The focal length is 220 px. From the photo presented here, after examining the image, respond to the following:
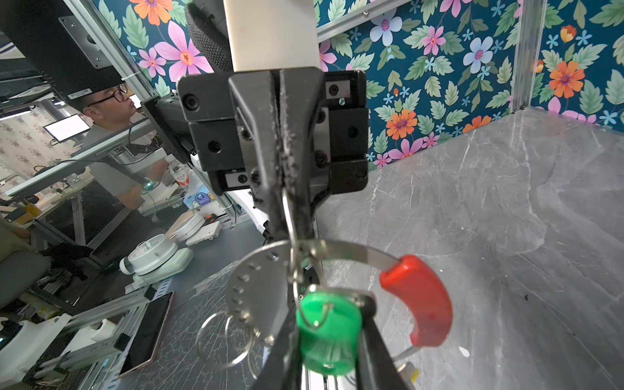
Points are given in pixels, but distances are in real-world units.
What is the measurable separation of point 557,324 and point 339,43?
2.201 ft

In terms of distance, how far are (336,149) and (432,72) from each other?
666 mm

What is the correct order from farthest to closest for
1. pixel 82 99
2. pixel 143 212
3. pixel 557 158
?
1. pixel 143 212
2. pixel 82 99
3. pixel 557 158

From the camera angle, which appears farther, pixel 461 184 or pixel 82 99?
pixel 82 99

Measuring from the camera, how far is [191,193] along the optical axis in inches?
30.73

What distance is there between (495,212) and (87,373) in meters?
0.969

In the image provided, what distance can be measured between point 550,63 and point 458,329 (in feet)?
2.356

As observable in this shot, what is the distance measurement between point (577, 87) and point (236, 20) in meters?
0.823

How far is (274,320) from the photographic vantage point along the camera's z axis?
11.8 centimetres

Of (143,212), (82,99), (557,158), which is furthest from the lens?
(143,212)

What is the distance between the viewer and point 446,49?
2.061 ft

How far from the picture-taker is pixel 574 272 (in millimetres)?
327

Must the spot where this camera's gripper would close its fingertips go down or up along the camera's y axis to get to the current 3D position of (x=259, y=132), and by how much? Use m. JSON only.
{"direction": "up", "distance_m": 0.074}

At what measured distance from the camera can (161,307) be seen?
1.838ft

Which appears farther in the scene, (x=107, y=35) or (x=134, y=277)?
(x=134, y=277)

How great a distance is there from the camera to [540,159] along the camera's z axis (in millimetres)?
505

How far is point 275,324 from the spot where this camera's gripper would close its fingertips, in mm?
41

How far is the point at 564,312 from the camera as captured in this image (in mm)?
297

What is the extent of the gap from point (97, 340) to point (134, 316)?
92 mm

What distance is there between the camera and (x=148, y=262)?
0.621 m

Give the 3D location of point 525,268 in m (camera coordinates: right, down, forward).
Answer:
(0.319, 0.122, 0.354)

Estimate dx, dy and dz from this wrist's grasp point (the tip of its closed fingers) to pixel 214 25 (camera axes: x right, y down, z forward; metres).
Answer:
(-0.086, -0.168, 0.074)

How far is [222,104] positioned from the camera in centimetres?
11.6

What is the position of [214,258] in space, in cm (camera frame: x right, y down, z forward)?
(-33.1, 19.5, 64.4)

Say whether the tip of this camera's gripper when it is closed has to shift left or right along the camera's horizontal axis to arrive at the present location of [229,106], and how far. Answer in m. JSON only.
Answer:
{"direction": "left", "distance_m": 0.051}

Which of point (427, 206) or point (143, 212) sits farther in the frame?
point (143, 212)

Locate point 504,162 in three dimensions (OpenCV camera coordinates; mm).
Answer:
(432, -59, 536)
